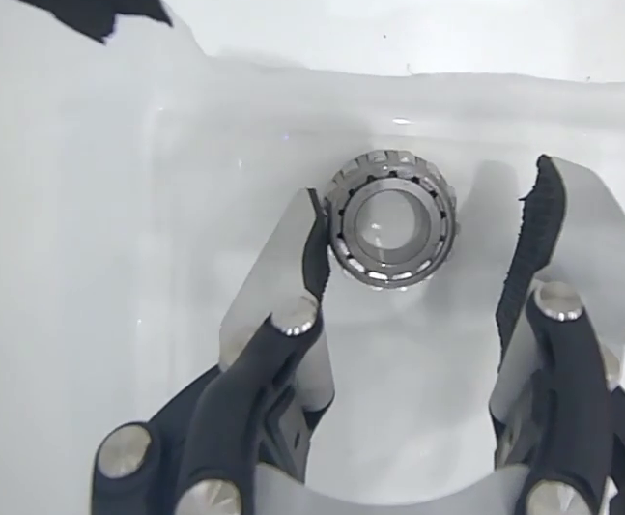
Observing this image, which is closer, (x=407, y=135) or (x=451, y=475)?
(x=407, y=135)

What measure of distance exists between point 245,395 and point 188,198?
73mm

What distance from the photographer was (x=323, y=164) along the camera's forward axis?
5.09 inches

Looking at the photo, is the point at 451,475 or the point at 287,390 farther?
the point at 451,475

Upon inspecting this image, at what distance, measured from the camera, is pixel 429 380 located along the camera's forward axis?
0.141 meters

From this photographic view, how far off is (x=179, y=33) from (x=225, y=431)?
103mm

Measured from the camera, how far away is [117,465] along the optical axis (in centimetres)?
7.8

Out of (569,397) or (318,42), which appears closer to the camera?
(569,397)

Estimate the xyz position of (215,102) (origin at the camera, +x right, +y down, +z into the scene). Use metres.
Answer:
(-0.027, -0.042, 0.129)

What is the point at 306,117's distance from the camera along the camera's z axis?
0.416 ft

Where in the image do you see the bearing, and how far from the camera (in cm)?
(387, 231), 11.7 cm

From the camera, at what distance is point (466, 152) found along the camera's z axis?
0.123 meters

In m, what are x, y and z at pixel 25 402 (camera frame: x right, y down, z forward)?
(-0.084, 0.042, 0.157)

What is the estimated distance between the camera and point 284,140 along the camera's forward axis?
0.424 ft

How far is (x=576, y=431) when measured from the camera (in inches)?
2.46

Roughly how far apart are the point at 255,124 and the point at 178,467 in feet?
0.278

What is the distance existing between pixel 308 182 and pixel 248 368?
6.3 centimetres

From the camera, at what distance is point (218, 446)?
0.072 m
